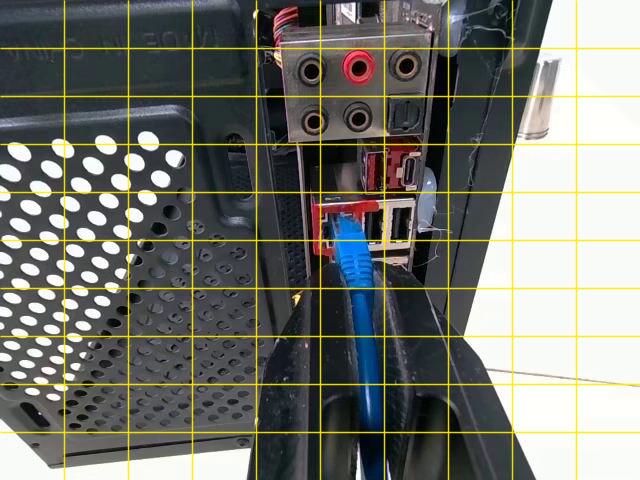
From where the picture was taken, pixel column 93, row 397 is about six inches away.
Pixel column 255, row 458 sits two inches from the camera.
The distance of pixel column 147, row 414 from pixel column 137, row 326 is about two inches.
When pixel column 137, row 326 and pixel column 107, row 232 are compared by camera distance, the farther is pixel column 137, row 326.
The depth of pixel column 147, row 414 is seven inches.
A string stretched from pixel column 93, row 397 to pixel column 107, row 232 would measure three inches.
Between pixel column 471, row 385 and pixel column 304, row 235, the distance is three inches.
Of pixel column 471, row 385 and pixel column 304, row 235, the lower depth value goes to pixel column 471, row 385.
